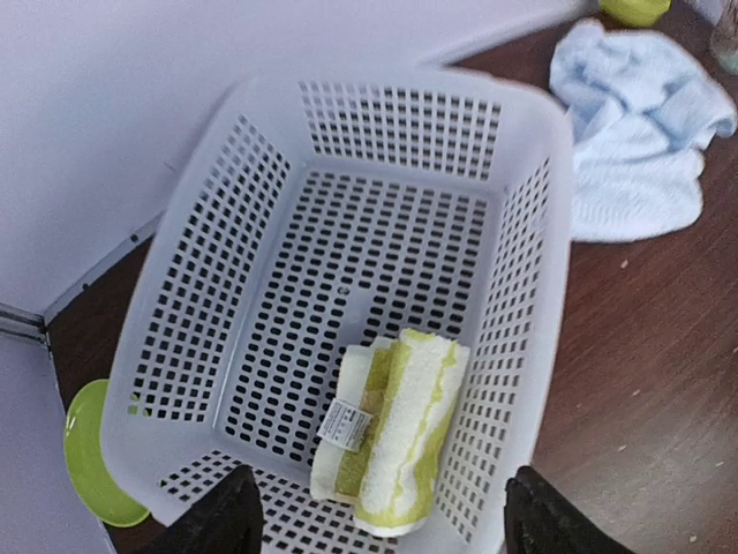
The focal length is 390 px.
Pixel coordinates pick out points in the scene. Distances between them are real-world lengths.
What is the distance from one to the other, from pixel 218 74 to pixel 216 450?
33.1 cm

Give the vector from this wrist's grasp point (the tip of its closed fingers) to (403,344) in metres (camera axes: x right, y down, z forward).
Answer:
(0.014, -0.020, 0.139)

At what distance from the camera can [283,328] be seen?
0.310 m

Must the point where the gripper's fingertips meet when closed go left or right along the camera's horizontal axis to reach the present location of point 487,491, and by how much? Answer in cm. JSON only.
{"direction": "right", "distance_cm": 5.6}

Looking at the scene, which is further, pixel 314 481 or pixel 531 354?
pixel 314 481

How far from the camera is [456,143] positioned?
0.279 meters

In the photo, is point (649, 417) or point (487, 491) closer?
point (487, 491)

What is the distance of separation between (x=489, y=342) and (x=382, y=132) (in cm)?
18.0

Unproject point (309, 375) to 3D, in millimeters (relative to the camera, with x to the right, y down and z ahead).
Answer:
(-54, 68, 298)

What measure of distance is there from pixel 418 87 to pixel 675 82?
0.260 meters

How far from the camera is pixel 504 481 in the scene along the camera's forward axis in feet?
0.567

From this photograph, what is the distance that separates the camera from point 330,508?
24.7 centimetres

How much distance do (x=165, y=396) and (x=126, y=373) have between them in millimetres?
40

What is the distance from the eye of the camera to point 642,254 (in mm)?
286

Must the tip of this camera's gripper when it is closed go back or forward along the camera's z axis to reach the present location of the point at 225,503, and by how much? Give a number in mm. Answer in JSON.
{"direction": "back", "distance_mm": 19}

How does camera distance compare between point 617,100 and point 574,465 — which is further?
point 617,100

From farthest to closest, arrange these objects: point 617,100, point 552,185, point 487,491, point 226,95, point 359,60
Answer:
point 359,60 > point 226,95 > point 617,100 > point 552,185 > point 487,491

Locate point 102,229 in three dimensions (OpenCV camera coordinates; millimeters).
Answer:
(-318, -69, 365)

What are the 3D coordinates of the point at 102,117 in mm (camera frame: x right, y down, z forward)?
(-248, -154, 264)

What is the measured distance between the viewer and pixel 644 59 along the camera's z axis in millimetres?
271

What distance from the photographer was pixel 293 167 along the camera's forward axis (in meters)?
0.342

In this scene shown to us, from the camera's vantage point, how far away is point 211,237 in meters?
0.279

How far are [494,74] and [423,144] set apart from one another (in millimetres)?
155

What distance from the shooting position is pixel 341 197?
336 mm

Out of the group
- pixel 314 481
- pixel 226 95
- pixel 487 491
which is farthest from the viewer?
pixel 226 95

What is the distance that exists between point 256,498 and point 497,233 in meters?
0.263

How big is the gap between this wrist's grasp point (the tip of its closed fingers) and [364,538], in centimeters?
16.7
